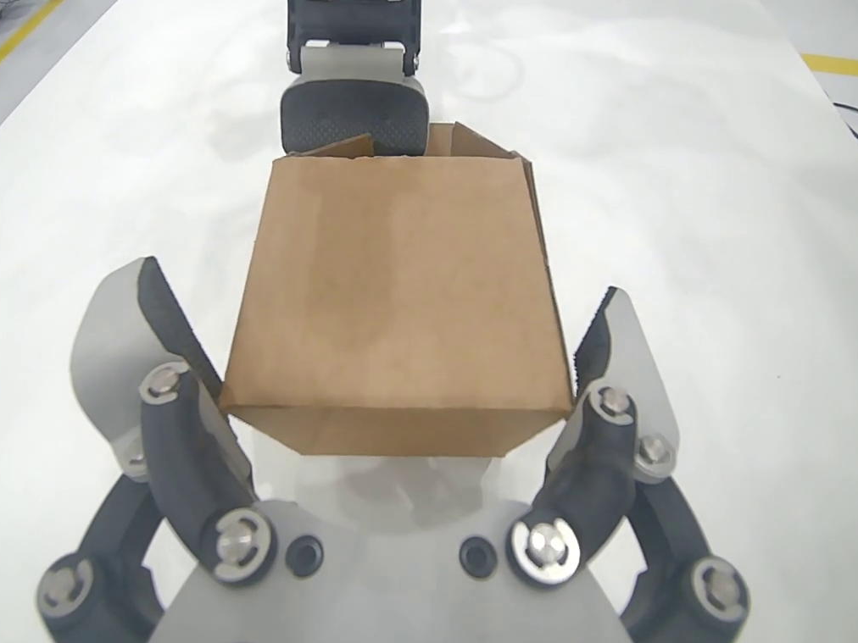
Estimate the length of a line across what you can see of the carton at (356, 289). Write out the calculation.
True size ≈ 8.0 cm
Edges: (245, 288), (552, 292)
Apparent size = √((552 − 245)² + (292 − 288)²) = 307 px
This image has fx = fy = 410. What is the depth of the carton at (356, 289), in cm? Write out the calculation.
Distance = focal length × true size ÷ apparent size = 410 × 8.0 ÷ 307 = 10.7 cm
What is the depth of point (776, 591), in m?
0.129
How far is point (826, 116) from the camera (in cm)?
26.5
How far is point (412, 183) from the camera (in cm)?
12.4
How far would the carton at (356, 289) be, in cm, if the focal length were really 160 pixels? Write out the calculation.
Distance = focal length × true size ÷ apparent size = 160 × 8.0 ÷ 307 = 4.2 cm
